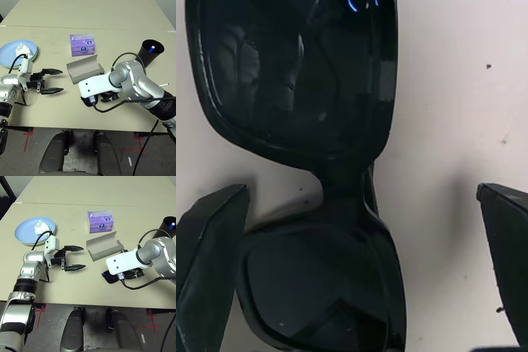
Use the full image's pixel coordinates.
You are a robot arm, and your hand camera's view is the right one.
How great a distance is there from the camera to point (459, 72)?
0.147 metres

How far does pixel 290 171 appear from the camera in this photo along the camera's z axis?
0.478 feet

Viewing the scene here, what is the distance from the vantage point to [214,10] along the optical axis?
11.5 cm

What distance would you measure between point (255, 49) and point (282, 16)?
0.012 m

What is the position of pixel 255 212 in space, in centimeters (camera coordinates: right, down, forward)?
(-3.3, 1.3, 14.8)

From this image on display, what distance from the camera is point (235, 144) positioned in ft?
0.420

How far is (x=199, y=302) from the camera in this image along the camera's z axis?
85mm

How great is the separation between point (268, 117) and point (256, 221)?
0.135 feet

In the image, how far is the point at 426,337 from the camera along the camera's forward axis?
0.195 metres

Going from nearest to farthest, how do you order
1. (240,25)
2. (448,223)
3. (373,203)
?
(240,25), (373,203), (448,223)

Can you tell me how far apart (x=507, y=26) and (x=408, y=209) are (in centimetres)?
7.1

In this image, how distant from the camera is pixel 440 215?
0.557ft

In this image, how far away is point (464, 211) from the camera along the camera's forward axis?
0.564 ft

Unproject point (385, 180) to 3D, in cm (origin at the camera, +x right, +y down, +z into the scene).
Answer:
(1.2, 0.2, 15.7)

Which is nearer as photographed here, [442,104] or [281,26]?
[281,26]

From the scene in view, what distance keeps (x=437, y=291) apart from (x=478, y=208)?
0.040 meters

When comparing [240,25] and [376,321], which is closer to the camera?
[240,25]

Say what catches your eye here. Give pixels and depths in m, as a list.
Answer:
- sunglasses (300, 98): 0.125 m
